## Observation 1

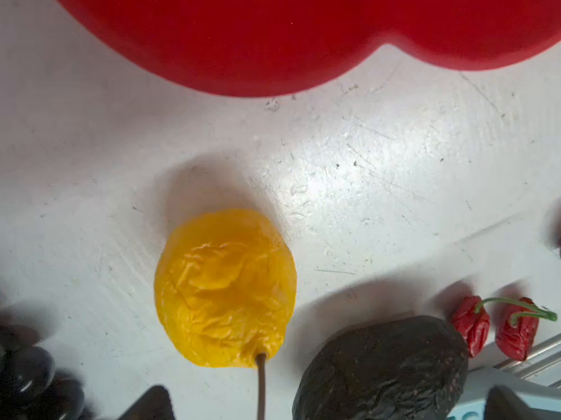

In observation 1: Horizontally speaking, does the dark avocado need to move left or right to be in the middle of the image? left
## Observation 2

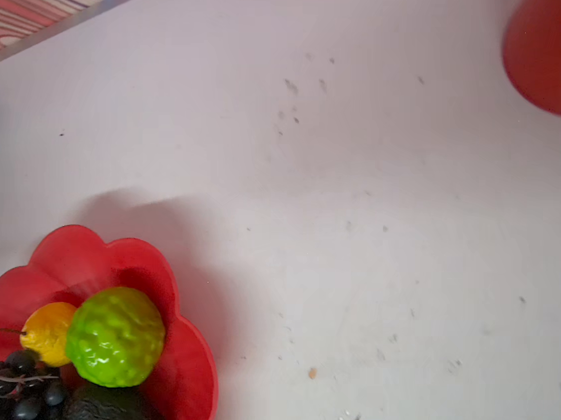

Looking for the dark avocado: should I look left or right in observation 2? left
